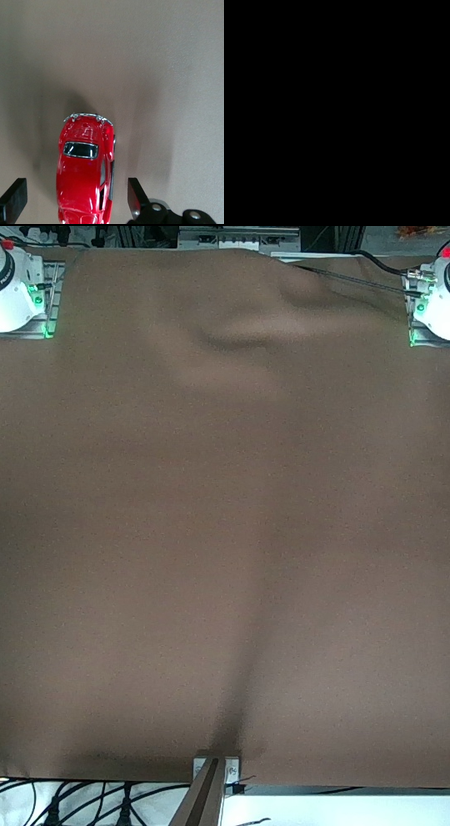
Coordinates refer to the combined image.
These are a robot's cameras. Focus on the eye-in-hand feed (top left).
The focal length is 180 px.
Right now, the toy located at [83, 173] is 4.4 centimeters from the gripper tips.
